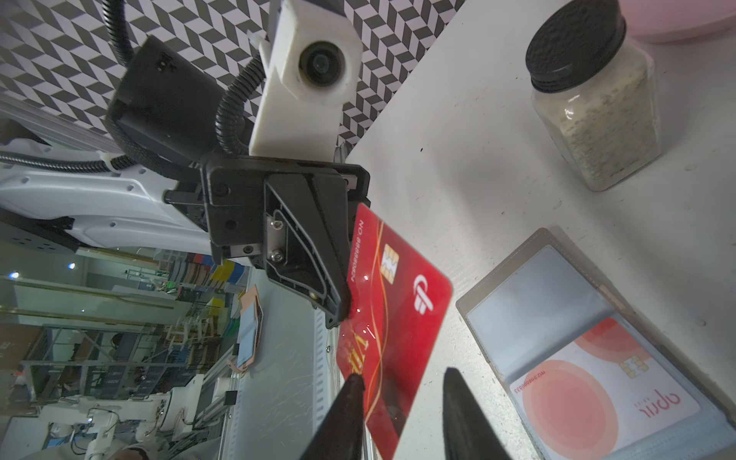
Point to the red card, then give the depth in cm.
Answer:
(414, 303), 8.1 cm

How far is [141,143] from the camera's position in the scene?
17.4 centimetres

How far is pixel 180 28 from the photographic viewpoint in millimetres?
443

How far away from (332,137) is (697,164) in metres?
0.236

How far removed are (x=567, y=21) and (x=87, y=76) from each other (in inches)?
29.24

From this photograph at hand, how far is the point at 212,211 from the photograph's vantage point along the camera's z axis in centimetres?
14.9

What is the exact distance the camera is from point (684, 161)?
17.0 cm

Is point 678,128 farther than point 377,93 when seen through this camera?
No

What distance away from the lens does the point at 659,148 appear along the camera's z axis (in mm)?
171

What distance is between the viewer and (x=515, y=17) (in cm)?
32.8

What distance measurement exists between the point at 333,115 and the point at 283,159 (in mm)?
42

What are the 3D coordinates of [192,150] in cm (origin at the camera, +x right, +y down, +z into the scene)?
(-13.9, -6.0, 17.8)

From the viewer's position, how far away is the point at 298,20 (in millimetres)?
104

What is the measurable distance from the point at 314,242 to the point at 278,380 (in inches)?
19.24

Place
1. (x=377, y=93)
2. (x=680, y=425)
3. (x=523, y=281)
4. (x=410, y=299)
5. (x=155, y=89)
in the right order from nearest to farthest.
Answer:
(x=410, y=299), (x=680, y=425), (x=155, y=89), (x=523, y=281), (x=377, y=93)

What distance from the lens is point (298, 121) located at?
0.497 feet

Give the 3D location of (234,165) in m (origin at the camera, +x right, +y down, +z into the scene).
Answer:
(-0.089, -0.040, 0.144)

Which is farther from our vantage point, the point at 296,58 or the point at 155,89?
the point at 155,89
